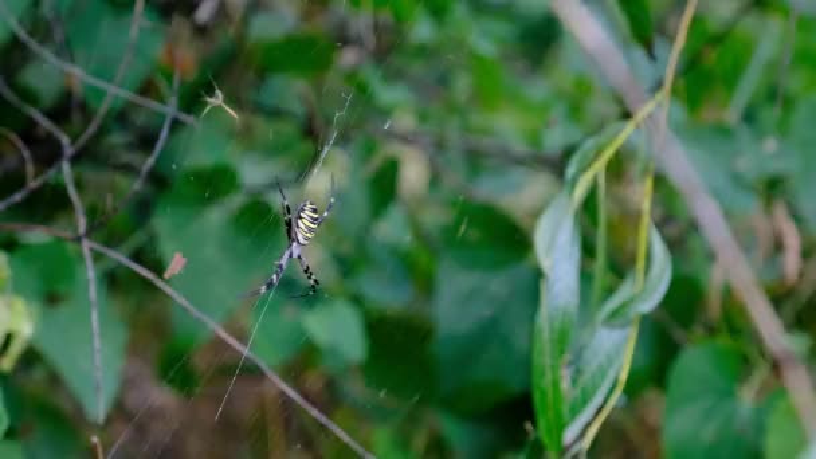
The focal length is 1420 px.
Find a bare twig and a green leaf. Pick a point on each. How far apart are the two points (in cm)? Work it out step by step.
Bare twig: at (89, 285), depth ≈ 40.8 cm
Green leaf: at (554, 316), depth ≈ 39.5 cm
Difference in the image plane ≈ 13.2 cm
Depth difference = 40.8 - 39.5 = 1.3 cm
Total distance = sqrt(difference in the image plane^2 + depth difference^2) = sqrt(13.2^2 + 1.3^2) = 13.3 cm
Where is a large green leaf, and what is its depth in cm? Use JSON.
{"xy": [70, 321], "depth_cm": 45.5}
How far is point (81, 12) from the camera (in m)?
0.491
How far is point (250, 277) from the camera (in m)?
0.467
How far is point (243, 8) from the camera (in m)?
0.549
